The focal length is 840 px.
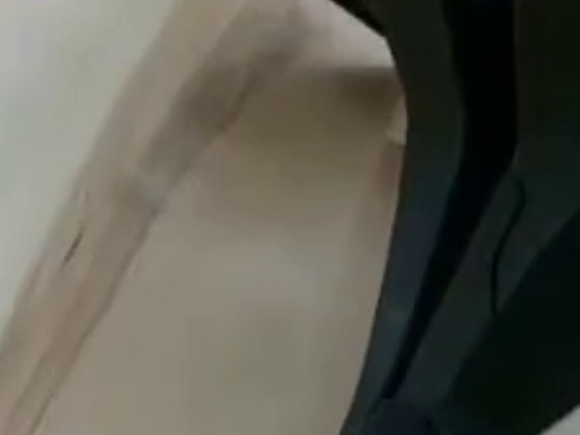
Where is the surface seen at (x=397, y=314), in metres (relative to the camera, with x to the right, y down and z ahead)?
(0.016, 0.015, 0.125)

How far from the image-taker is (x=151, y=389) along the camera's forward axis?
13.2 centimetres

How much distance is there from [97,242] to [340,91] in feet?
0.24

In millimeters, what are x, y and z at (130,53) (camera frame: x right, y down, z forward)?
(-33, -34, 183)

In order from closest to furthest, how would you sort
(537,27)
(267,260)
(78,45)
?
(537,27) → (267,260) → (78,45)

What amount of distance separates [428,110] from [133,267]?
0.187ft

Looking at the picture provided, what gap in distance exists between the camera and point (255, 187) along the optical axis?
6.61 inches

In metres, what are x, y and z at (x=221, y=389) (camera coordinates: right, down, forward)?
(-0.011, 0.028, 0.136)

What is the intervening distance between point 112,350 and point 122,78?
0.07 m

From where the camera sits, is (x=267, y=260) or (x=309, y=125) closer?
(x=267, y=260)

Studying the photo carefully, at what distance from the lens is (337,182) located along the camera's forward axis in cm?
17.6

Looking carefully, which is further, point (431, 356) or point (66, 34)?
point (66, 34)

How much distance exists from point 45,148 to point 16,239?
0.87 inches

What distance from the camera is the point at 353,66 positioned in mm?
205

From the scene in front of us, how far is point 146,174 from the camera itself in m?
0.16

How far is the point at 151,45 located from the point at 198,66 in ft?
0.04

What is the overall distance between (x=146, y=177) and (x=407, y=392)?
2.74 inches

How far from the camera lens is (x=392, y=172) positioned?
0.602 ft

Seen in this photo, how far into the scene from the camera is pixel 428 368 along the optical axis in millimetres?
116

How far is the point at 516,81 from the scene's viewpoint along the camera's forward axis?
0.13m

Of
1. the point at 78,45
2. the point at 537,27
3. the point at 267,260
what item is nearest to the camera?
the point at 537,27

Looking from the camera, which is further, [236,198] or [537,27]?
[236,198]

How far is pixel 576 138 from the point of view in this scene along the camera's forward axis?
10.7cm
